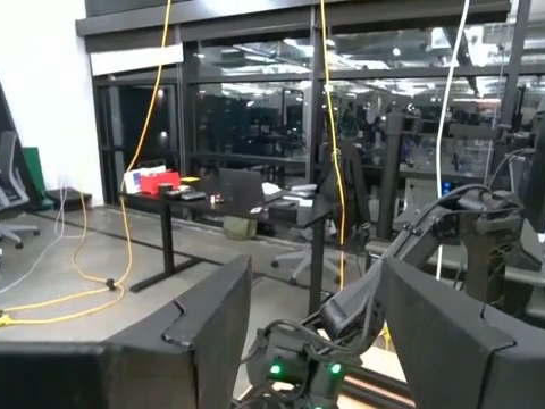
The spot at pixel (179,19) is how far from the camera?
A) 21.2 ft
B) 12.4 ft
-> B
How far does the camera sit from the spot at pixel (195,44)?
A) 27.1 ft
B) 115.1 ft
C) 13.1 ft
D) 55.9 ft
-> C
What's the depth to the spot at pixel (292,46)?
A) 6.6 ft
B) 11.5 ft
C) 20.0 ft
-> B
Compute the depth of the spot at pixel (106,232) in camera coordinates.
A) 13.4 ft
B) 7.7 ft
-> A
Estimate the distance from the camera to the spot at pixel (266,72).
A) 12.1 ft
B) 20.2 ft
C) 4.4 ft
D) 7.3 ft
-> A
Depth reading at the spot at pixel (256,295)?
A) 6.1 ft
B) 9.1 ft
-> B
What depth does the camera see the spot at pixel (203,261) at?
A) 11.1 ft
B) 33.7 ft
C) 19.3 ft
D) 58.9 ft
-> A
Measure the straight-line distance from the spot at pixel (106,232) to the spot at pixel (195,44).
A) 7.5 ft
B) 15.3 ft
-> A
